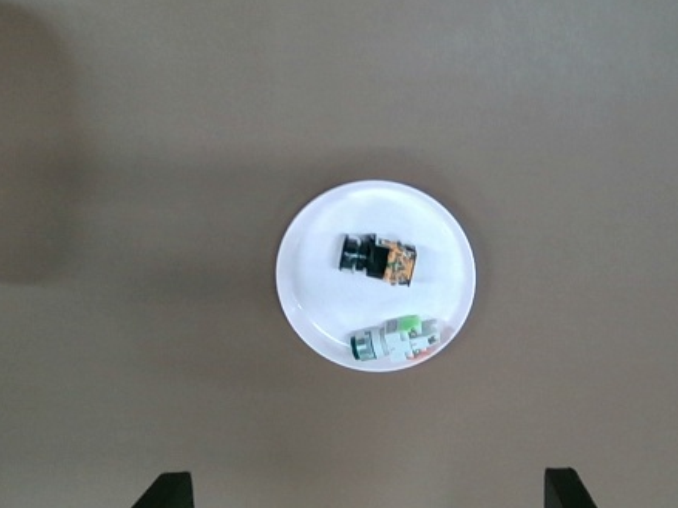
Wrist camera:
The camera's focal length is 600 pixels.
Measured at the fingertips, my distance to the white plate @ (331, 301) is 417 millimeters.
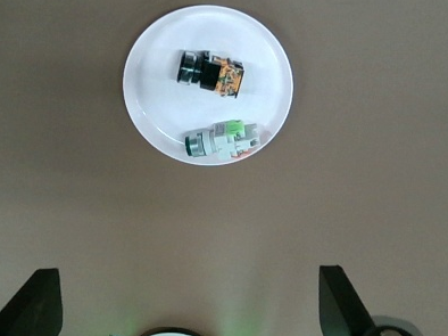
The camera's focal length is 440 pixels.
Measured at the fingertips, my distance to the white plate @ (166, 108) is 350 millimeters.
